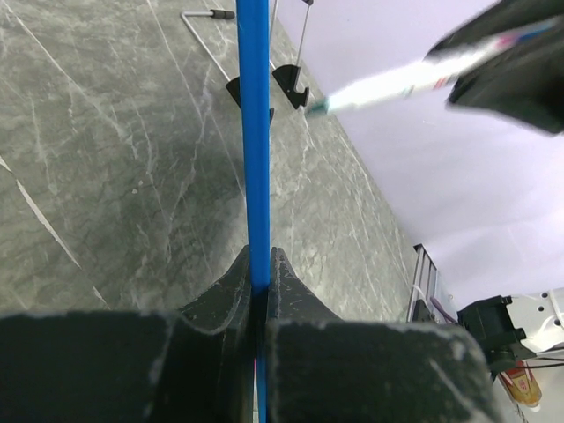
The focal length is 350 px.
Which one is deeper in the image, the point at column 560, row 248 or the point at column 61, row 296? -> The point at column 560, row 248
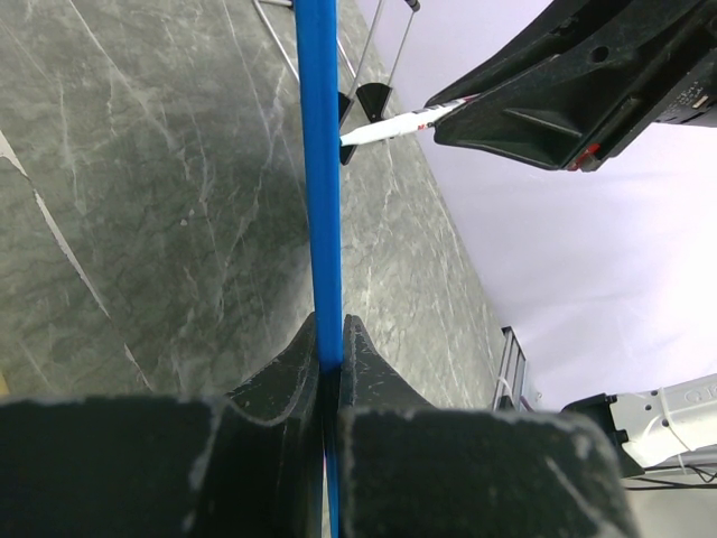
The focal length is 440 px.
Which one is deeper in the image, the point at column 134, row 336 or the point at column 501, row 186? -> The point at column 501, row 186
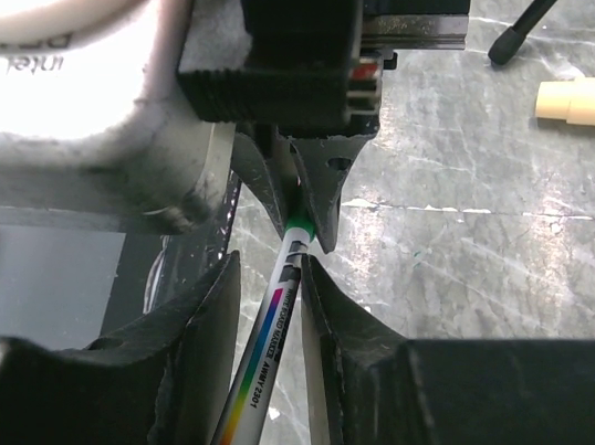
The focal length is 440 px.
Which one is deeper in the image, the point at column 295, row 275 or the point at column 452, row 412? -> The point at column 295, row 275
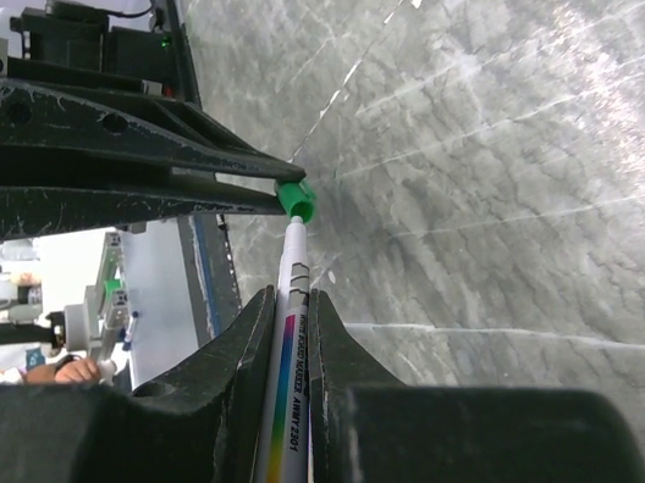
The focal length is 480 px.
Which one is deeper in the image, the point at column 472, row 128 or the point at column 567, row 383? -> The point at column 472, row 128
